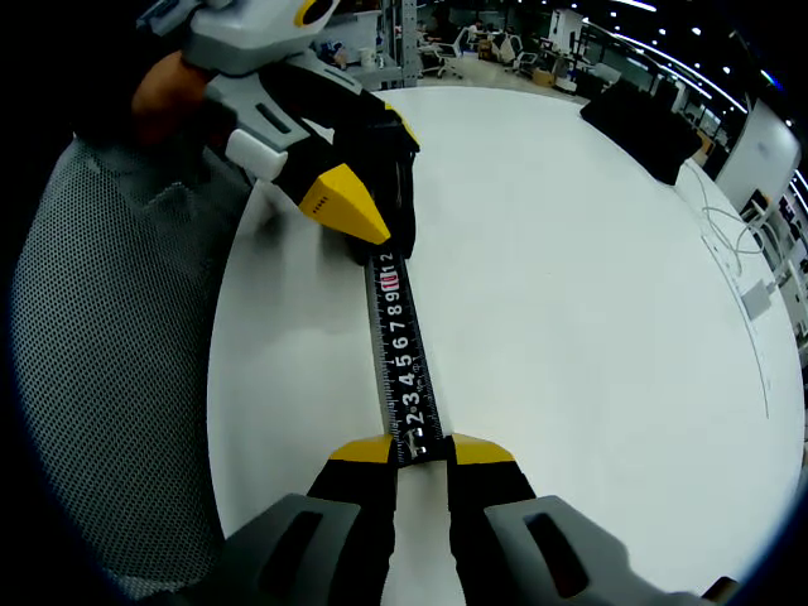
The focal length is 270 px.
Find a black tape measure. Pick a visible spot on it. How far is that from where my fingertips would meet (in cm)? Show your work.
Where the fingertips would meet: at (422, 433), depth: about 12.5 cm
Black tape measure: at (402, 373), depth: about 12.9 cm
Forward = object depth - fingertip depth = 12.9 - 12.5 = 0.4 cm
Right of the fingertips: about -1.0 cm
Down from the fingertips: about -3.1 cm
Total distance = sqrt(forward^2 + right^2 + down^2) = sqrt(0.4^2 + (-1.0)^2 + (-3.1)^2) = 3.3 cm
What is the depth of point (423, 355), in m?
0.134
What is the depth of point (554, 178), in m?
0.230
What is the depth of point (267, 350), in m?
0.150
